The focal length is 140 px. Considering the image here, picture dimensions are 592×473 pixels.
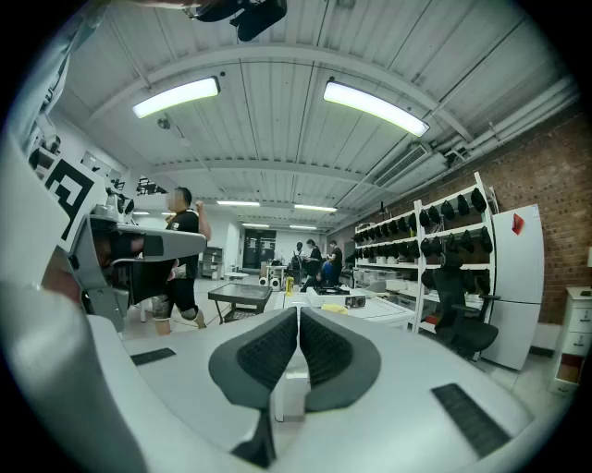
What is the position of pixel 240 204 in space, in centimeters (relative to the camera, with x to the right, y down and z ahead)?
(-165.9, -95.8, 368.9)

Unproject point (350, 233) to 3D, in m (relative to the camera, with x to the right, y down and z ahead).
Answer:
(1.909, -0.207, 5.093)

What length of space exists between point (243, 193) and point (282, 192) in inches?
48.79

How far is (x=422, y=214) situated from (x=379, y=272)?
140.1 centimetres

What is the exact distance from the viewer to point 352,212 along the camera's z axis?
4.72m

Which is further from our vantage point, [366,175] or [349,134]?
[366,175]

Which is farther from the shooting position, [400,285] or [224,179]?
[224,179]

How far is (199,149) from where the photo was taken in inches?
80.94

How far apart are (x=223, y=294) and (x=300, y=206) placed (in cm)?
307.1

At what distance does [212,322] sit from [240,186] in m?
3.33

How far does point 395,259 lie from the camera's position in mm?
2301

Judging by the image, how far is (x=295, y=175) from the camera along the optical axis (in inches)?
119.74

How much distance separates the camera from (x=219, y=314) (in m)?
1.33

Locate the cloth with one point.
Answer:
[332,308]

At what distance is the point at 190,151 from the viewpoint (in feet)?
6.72

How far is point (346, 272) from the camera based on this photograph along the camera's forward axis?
4.88 m

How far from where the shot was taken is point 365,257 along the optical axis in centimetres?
311.9
